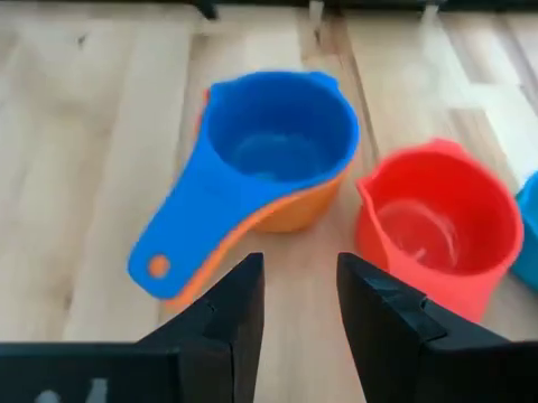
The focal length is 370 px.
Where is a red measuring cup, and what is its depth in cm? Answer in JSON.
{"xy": [438, 227], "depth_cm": 21.4}
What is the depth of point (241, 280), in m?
0.084
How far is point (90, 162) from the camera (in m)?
0.233
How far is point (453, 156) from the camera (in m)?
0.194
